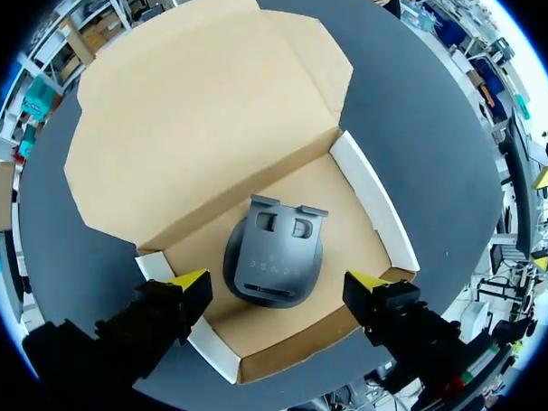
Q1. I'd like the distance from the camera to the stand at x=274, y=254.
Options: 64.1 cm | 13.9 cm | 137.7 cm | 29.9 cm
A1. 13.9 cm

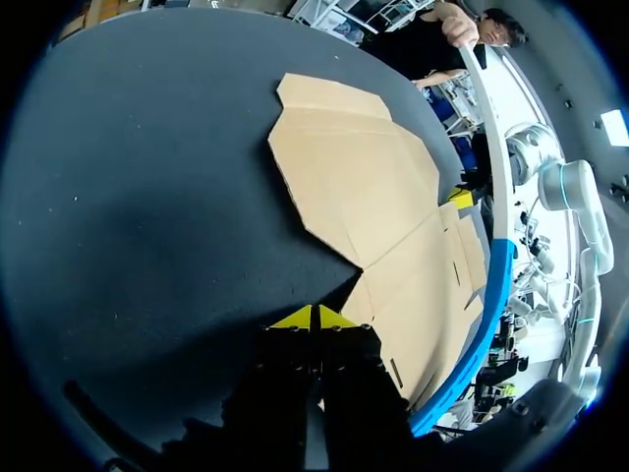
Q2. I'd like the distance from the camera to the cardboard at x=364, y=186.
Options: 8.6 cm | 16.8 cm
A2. 16.8 cm

